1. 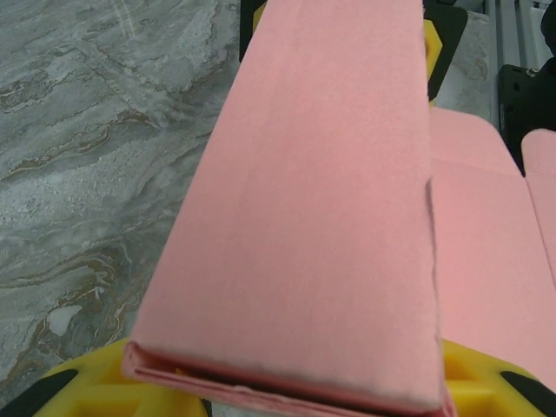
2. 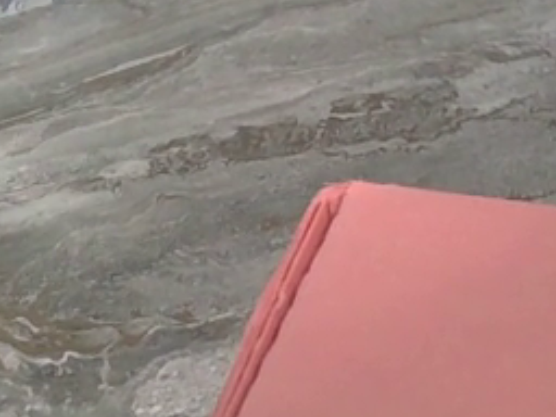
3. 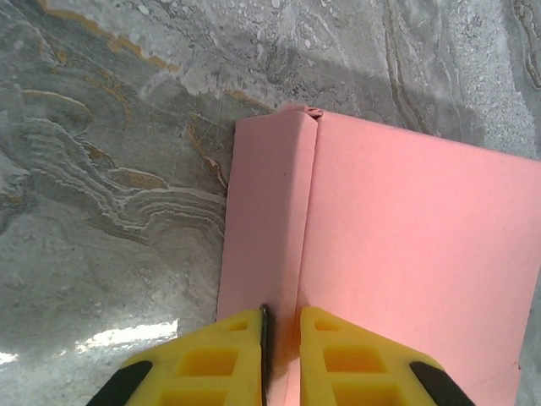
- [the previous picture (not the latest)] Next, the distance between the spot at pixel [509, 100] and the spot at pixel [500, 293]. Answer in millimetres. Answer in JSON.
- {"estimate_mm": 262}
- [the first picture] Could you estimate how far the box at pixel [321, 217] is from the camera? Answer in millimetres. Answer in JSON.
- {"estimate_mm": 64}
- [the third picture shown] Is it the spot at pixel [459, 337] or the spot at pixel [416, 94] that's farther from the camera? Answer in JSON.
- {"estimate": "spot at pixel [416, 94]"}
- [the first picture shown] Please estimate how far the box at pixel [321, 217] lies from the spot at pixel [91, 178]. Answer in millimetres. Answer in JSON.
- {"estimate_mm": 293}
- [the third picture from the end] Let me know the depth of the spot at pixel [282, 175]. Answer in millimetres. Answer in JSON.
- {"estimate_mm": 70}
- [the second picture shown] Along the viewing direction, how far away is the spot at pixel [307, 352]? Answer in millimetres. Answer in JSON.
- {"estimate_mm": 66}
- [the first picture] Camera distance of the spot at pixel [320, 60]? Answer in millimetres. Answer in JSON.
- {"estimate_mm": 88}
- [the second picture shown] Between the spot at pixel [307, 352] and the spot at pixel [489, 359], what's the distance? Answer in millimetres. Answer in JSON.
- {"estimate_mm": 14}
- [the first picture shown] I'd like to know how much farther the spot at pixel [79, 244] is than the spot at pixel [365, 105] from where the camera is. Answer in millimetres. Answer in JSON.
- {"estimate_mm": 182}
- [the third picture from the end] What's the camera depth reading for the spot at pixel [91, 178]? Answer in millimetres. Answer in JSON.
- {"estimate_mm": 297}
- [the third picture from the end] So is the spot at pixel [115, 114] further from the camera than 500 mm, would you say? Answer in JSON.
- {"estimate": false}
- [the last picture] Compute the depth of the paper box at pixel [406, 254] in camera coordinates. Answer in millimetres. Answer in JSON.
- {"estimate_mm": 107}
